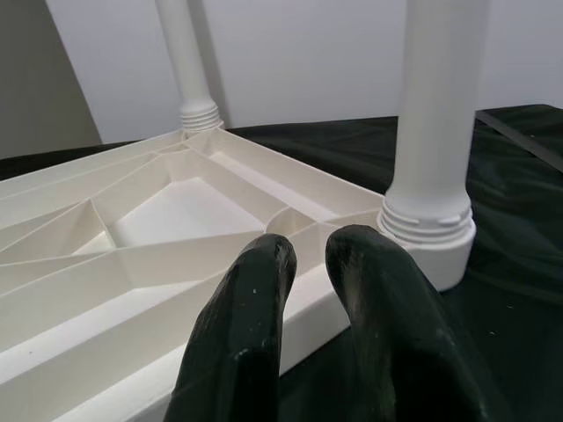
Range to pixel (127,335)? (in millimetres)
152
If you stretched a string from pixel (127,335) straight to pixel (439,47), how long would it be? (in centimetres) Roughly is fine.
18
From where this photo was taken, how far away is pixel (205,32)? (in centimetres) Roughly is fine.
45
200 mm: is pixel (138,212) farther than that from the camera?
Yes.
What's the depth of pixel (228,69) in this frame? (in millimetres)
465
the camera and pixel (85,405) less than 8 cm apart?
No.
